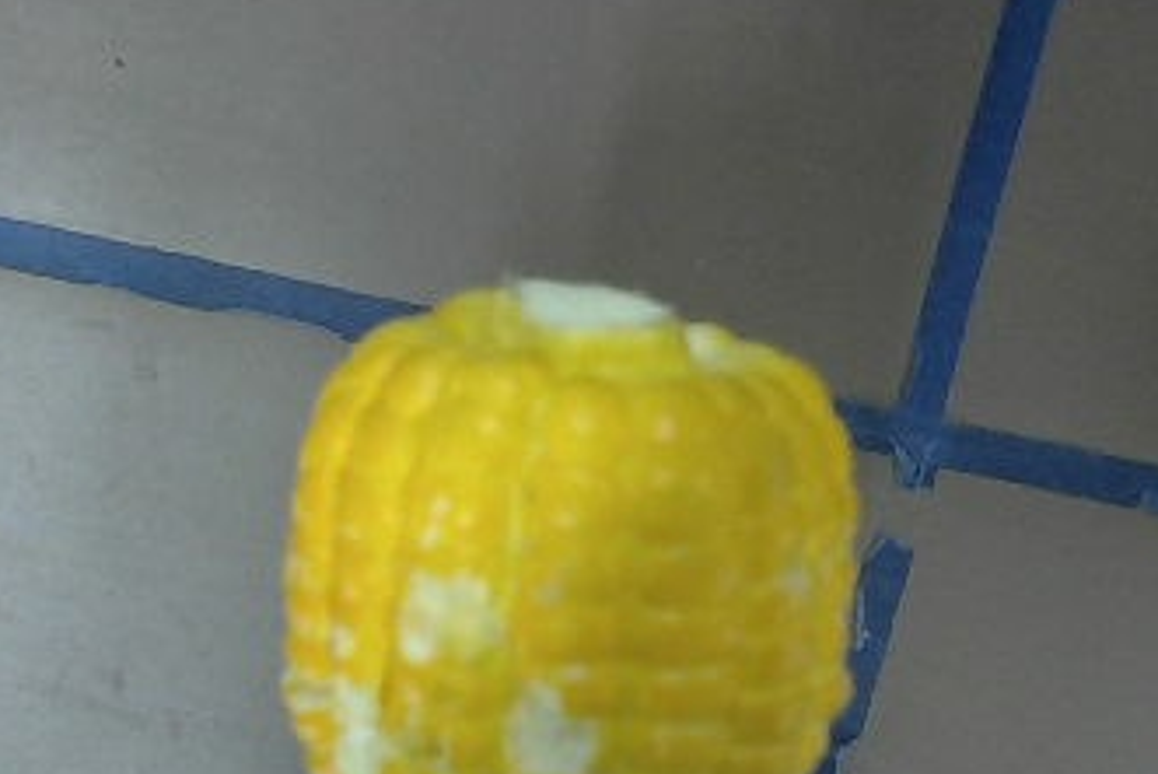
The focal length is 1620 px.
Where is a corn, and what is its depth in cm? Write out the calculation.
Location: (568, 569)
Opposite edges: (295, 723), (823, 746)
Span in pixels = √((823 − 295)² + (746 − 723)²) = 529 px
Physical span ≈ 4.6 cm
Distance = focal length × physical span / span in pixels = 1620 × 4.6 / 529 = 14.1 cm
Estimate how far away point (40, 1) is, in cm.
31.4
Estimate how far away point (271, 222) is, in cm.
32.2
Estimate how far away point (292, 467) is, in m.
0.330
